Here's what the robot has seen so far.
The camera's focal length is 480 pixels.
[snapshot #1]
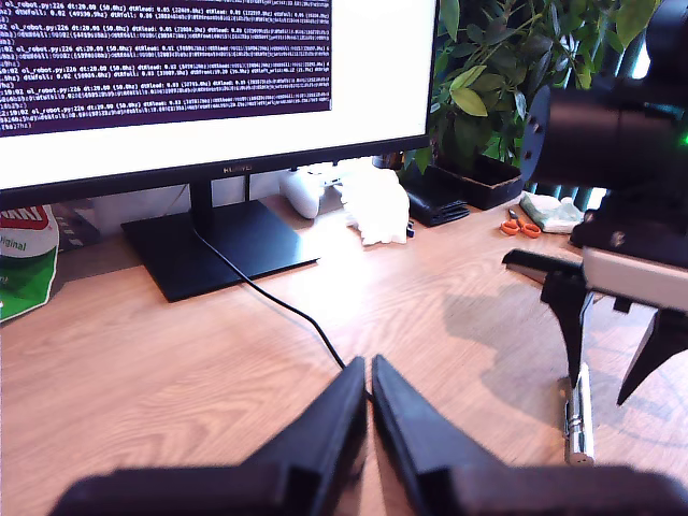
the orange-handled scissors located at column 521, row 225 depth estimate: 72.1 cm
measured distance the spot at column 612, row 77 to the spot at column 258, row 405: 34.1 cm
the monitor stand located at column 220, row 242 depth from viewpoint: 59.4 cm
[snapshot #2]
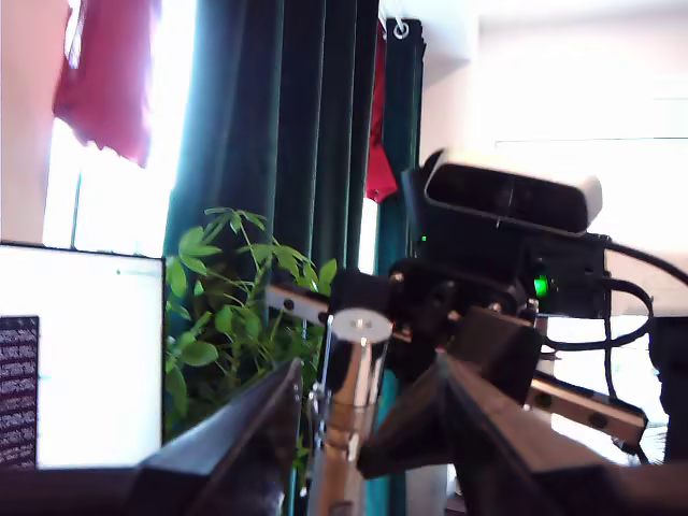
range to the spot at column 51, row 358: 47.7 cm
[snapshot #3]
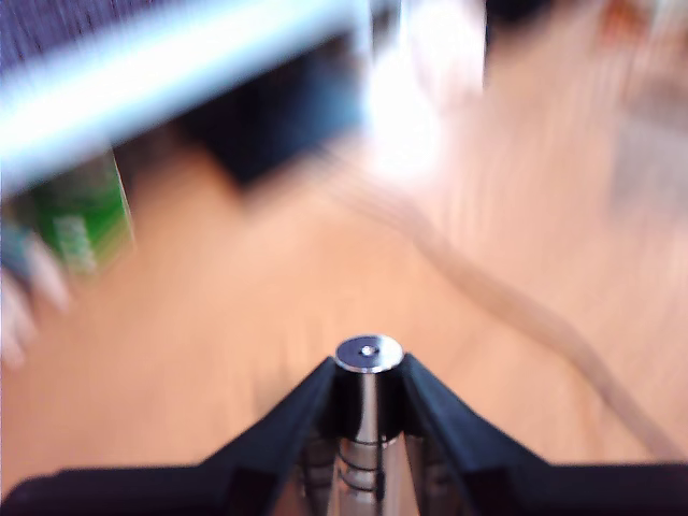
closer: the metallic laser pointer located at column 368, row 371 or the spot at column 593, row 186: The metallic laser pointer located at column 368, row 371
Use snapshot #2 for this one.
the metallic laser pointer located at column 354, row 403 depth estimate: 13.1 cm
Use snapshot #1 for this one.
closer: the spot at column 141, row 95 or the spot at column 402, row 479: The spot at column 402, row 479
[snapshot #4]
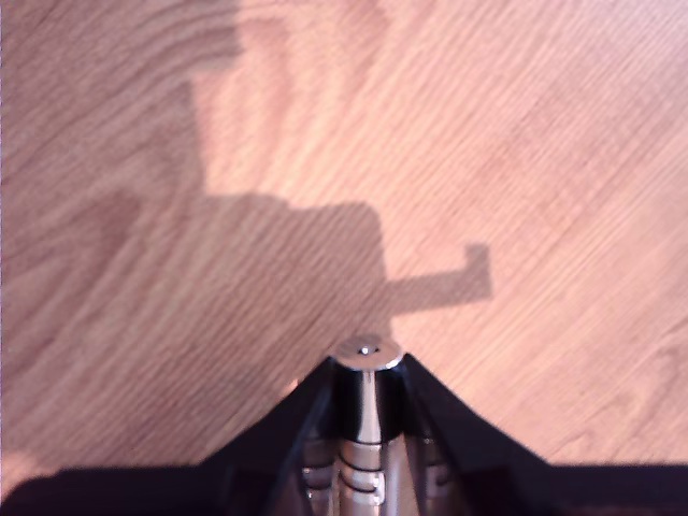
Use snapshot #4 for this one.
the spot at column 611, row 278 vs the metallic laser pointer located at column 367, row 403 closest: The metallic laser pointer located at column 367, row 403
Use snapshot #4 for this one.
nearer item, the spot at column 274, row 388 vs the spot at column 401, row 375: The spot at column 401, row 375
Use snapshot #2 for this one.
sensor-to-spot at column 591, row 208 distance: 21.2 cm
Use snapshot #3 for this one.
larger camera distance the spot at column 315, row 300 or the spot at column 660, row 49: The spot at column 660, row 49
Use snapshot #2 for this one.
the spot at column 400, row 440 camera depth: 15.2 cm
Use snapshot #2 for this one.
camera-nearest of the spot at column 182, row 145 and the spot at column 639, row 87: The spot at column 182, row 145
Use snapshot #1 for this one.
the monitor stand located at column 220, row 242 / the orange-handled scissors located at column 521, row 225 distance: 43.1 cm
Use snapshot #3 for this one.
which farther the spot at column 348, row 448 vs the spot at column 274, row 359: The spot at column 274, row 359
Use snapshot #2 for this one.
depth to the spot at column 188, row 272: 81.8 cm
